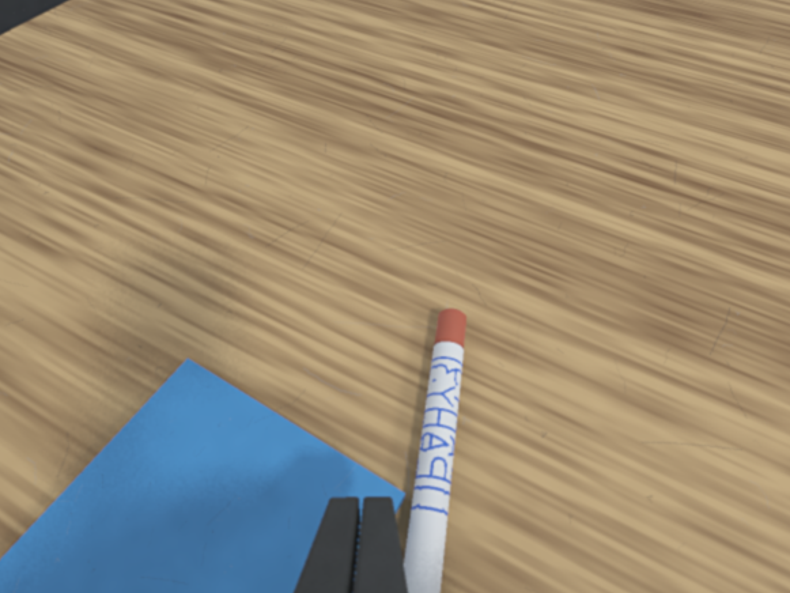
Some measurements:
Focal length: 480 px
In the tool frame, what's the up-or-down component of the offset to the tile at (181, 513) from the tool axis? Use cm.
down 1.9 cm
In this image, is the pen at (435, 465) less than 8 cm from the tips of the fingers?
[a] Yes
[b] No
a
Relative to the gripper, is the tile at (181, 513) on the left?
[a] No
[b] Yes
b
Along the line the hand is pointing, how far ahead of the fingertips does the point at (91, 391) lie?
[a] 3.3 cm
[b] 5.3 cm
b
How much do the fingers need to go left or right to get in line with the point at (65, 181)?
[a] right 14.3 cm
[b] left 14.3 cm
b
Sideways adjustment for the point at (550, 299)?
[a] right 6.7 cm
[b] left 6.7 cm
a
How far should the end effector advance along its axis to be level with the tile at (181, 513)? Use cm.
1.9 cm
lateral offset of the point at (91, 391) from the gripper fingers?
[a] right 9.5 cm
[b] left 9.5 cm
b
